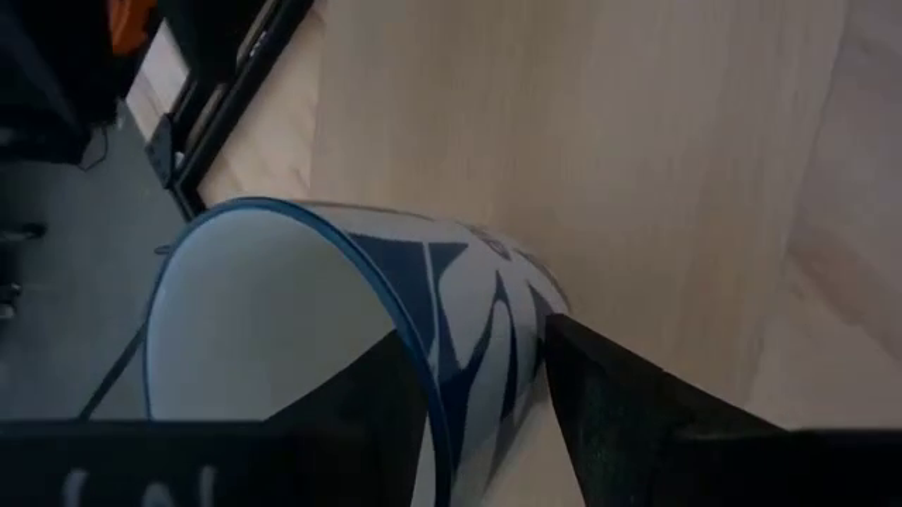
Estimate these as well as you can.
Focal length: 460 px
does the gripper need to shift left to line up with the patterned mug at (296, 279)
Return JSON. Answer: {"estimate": true}
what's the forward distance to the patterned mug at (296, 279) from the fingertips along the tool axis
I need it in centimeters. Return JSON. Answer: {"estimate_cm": 1.6}
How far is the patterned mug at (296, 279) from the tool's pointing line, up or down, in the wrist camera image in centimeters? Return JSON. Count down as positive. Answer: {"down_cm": -0.8}
